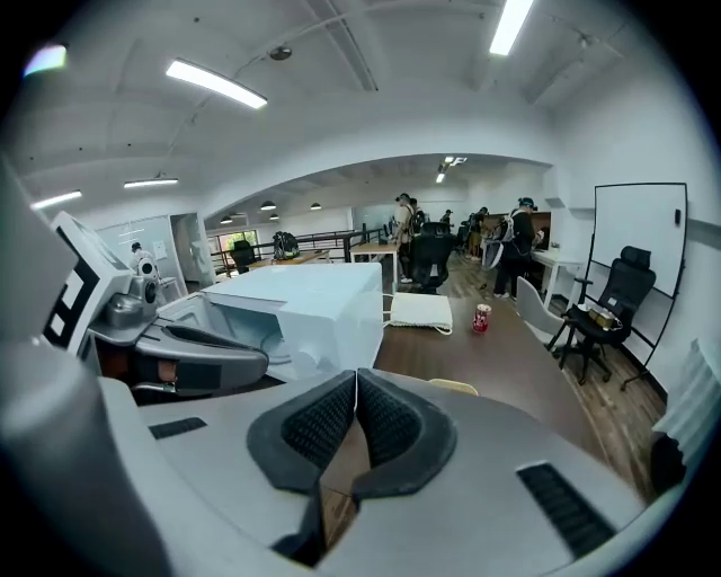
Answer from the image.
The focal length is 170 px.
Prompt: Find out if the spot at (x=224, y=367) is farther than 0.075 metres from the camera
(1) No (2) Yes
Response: (2)

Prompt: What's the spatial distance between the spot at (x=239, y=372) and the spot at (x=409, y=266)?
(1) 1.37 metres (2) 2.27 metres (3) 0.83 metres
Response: (2)

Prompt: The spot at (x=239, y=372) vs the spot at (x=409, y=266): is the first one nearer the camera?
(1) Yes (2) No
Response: (1)

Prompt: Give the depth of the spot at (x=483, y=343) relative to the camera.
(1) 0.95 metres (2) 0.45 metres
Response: (2)

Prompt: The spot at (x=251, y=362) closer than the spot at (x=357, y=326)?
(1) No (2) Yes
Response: (2)

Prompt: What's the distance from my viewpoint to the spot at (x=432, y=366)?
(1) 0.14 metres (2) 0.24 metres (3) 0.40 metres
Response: (3)

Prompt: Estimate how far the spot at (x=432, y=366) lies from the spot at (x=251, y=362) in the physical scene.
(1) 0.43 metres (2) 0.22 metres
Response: (1)

